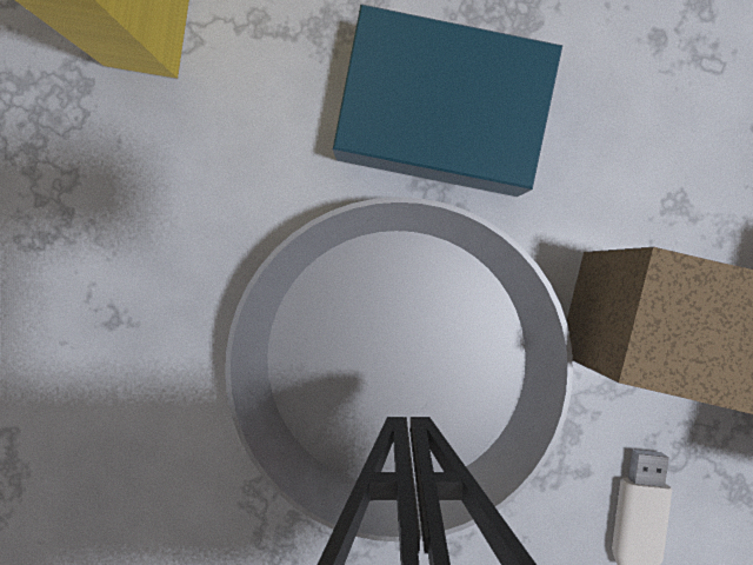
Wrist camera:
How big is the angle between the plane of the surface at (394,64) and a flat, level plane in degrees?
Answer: ~0°
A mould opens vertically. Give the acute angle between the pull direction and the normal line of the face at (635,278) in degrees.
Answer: ~90°
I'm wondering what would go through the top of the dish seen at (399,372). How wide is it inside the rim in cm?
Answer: ~11.6 cm
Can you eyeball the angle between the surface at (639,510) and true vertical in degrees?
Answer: ~90°
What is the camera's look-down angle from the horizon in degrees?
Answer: ~88°
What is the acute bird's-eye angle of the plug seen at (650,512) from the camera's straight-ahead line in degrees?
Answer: ~7°
